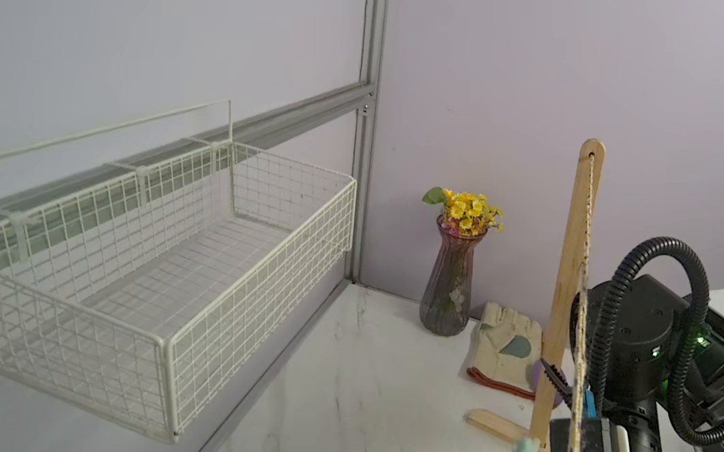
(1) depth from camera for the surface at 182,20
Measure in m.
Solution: Around 0.468 meters.
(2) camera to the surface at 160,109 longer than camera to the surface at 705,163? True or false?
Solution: False
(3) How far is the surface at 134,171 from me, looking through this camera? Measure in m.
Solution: About 0.434 meters from the camera.
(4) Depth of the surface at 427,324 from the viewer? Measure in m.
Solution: Approximately 0.903 meters.
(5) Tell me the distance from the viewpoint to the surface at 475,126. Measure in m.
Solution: Looks like 0.849 meters.
